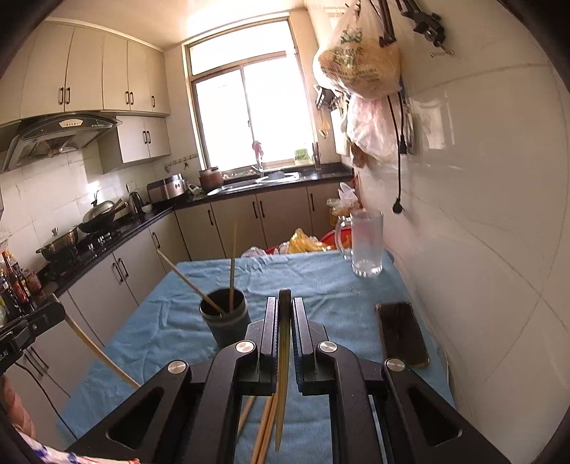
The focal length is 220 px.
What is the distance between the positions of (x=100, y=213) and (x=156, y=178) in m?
1.198

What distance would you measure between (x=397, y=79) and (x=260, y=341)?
64.3cm

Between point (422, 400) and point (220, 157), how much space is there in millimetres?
2347

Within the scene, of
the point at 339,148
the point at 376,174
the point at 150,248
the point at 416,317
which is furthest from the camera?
the point at 339,148

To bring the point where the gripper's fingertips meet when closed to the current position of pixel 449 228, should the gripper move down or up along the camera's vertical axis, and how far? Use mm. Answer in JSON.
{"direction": "up", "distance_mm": 78}

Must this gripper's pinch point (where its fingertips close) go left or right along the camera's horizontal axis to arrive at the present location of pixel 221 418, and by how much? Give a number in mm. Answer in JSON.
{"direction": "left", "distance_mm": 18}

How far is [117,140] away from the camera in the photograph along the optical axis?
1.218 metres

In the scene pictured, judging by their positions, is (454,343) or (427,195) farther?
(427,195)

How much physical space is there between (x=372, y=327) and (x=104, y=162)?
210.5cm

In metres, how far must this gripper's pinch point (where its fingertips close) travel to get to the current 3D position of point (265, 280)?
0.455

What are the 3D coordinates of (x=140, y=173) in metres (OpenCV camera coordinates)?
(-1.463, -0.764, 1.846)

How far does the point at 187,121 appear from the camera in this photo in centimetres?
181.4

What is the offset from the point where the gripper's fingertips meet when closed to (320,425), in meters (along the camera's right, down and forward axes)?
(0.052, 0.206, 0.090)

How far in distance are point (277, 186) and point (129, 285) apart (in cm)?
119.8

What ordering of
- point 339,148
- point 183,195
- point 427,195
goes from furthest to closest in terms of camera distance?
point 183,195 → point 339,148 → point 427,195

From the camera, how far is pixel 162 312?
49.4 centimetres

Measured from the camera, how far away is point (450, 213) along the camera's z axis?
374 millimetres

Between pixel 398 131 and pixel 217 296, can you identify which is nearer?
pixel 217 296

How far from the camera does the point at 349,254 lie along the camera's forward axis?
22.04 inches

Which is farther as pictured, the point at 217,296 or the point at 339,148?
the point at 339,148

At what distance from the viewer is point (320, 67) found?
46.8cm

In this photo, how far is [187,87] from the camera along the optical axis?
5.445 feet

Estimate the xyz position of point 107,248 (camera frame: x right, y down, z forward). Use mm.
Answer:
(-996, 13, 963)

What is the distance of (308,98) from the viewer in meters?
1.655

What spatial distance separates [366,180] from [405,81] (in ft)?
2.365

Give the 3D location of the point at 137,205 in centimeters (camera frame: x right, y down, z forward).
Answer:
(-131.6, -37.7, 166.3)

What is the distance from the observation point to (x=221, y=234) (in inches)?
67.61
